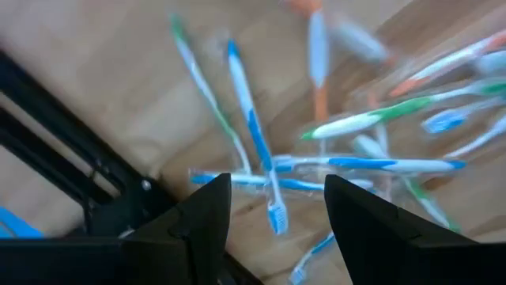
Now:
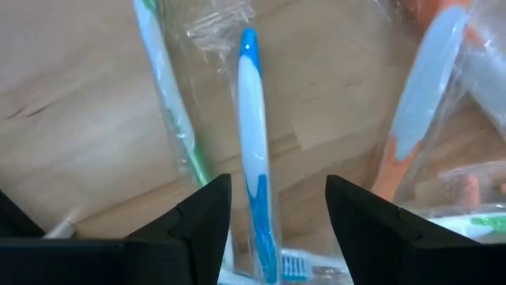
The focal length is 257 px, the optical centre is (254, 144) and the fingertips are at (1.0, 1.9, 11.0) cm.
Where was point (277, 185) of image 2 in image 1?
[264, 121]
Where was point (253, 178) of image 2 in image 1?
[246, 112]
